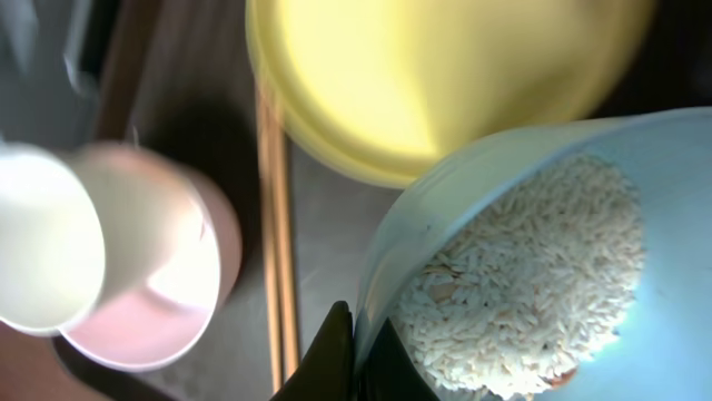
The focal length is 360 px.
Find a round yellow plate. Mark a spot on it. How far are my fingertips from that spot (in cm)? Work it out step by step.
Where the fingertips would meet: pixel (351, 331), depth ≈ 9.5 cm
Round yellow plate: pixel (402, 77), depth ≈ 19.9 cm
Forward = object depth - fingertip depth = 19.9 - 9.5 = 10.4 cm
Right of the fingertips ≈ 2.8 cm
Down from the fingertips ≈ -10.2 cm
Total distance = sqrt(forward^2 + right^2 + down^2) = sqrt(10.4^2 + 2.8^2 + (-10.2)^2) = 14.8 cm
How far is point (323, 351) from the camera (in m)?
0.070
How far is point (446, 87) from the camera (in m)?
0.195
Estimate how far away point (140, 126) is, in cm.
23.4
